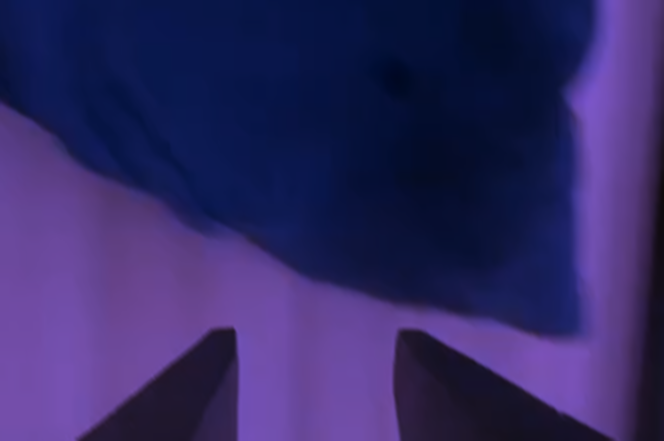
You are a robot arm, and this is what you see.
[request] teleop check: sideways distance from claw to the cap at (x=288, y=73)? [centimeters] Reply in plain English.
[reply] The horizontal offset in the image from the tool tip to the cap at (x=288, y=73) is 0.5 centimetres left.
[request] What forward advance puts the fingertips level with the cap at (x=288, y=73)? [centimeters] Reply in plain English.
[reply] Depth-wise, along the approach, the cap at (x=288, y=73) lies in front of the fingers by 7.2 centimetres.
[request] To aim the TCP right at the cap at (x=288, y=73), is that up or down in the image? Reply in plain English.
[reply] To point straight at the cap at (x=288, y=73), the robot's hand shifts in its camera picture up.
